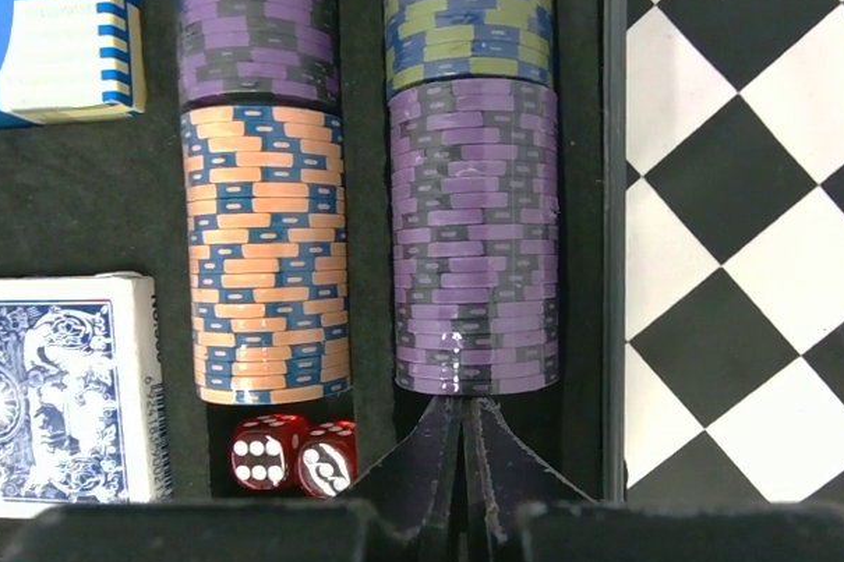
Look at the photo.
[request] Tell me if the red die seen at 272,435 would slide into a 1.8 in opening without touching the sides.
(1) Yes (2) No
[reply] (1)
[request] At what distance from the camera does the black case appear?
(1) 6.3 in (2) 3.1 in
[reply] (1)
